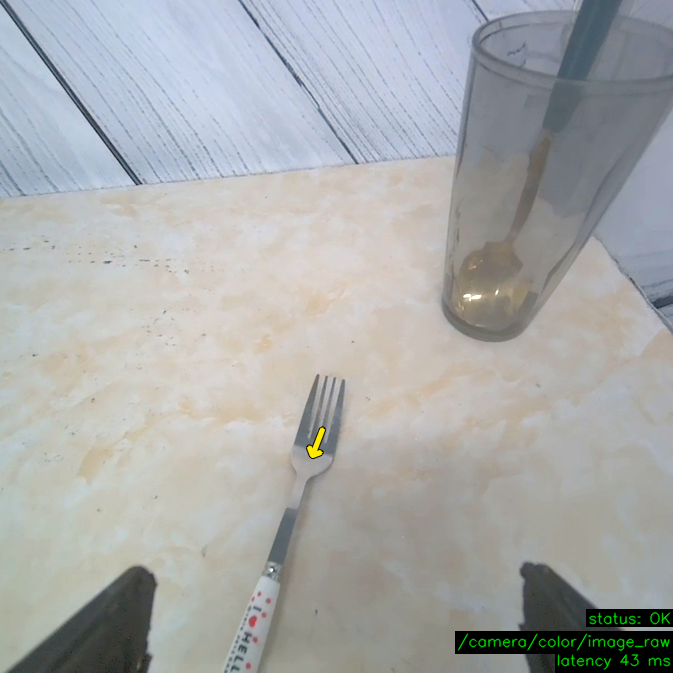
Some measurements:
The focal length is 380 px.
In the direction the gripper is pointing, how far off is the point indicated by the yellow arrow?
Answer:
9.2cm ahead.
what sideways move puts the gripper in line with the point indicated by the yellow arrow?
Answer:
It's 1.7cm left.
